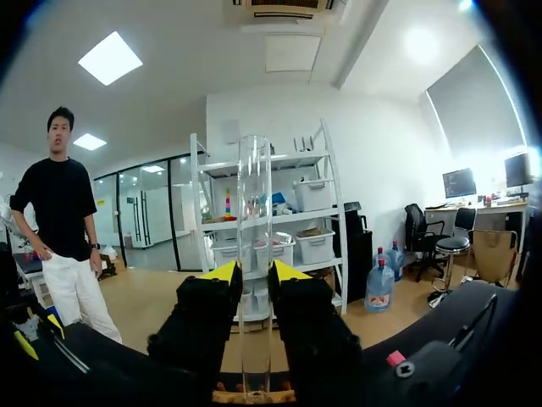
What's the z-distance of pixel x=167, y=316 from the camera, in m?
approximately 1.465m
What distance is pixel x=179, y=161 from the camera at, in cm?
approximately 327.4cm
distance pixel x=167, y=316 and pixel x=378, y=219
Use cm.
approximately 264.1cm
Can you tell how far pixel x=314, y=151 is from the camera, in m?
approximately 1.366m
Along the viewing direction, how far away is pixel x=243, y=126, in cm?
approximately 190.5cm
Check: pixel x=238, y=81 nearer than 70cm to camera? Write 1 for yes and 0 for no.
0
